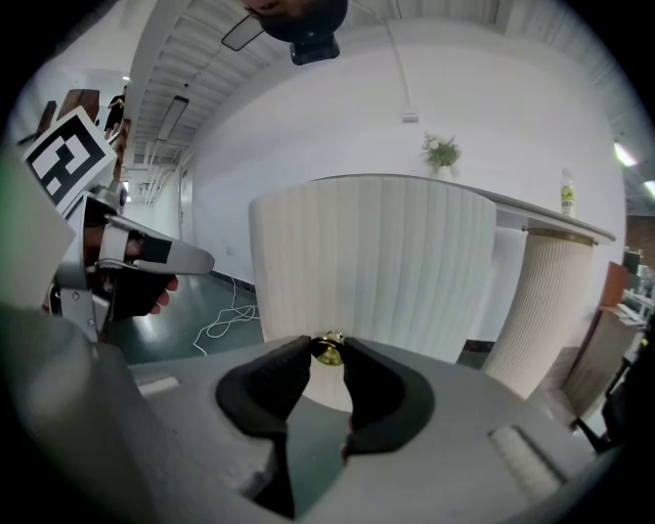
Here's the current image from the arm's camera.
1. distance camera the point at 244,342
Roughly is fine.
Close to 88 centimeters.
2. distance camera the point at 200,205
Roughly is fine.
Close to 184 centimeters.
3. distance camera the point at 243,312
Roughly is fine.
Close to 117 centimeters.
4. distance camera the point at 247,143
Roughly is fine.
Close to 118 centimeters.
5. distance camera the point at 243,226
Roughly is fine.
Close to 137 centimeters.
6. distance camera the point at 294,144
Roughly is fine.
Close to 96 centimeters.
